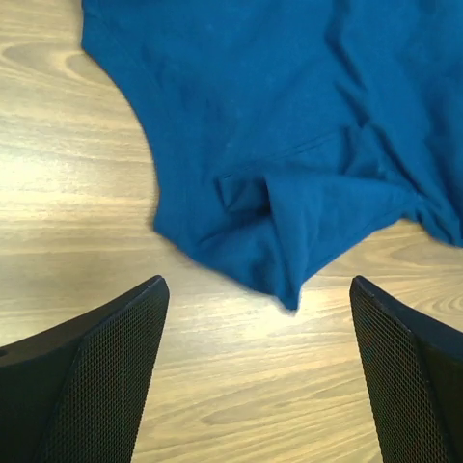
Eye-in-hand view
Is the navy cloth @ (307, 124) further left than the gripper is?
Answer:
No.
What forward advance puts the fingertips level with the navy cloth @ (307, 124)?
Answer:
It's 223 millimetres.
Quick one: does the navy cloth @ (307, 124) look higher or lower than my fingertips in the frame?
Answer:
In the frame, the navy cloth @ (307, 124) appears higher than the fingertips.
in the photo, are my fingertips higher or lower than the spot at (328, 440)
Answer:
In the photo, the fingertips appear higher than the spot at (328, 440).
